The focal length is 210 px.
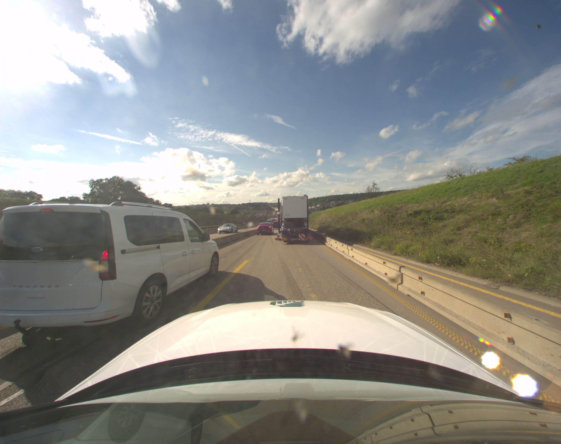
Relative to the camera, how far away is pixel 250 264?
7.63 m

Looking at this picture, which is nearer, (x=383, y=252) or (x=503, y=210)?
(x=383, y=252)

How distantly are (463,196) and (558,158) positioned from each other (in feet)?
17.6

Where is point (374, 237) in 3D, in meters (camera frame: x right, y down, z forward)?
(5.13, 0.96, 11.98)

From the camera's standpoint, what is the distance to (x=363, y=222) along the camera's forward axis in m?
20.3

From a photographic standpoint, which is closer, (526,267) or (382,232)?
(526,267)

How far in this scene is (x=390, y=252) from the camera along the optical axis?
29.7ft

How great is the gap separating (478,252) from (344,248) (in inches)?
172

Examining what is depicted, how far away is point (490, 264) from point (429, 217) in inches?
432

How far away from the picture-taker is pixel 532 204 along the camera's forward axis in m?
9.24

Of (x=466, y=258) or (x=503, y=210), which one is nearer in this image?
(x=466, y=258)

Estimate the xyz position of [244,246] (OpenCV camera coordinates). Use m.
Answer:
(-2.56, 1.60, 13.42)

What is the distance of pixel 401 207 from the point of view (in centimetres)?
2521

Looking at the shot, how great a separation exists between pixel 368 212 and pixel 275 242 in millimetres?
23671

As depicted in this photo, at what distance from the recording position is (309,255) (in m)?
9.44

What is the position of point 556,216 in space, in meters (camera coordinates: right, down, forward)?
(10.34, -0.15, 7.98)

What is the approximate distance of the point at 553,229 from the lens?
7389 millimetres

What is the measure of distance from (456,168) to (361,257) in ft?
187

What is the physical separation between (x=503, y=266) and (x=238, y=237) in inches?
673

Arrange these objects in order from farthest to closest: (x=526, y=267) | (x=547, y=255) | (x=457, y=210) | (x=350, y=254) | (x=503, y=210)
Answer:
(x=457, y=210)
(x=503, y=210)
(x=350, y=254)
(x=547, y=255)
(x=526, y=267)

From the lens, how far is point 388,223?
60.3 feet

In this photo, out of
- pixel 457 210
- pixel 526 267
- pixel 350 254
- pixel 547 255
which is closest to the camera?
pixel 526 267

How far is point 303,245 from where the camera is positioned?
44.6 feet
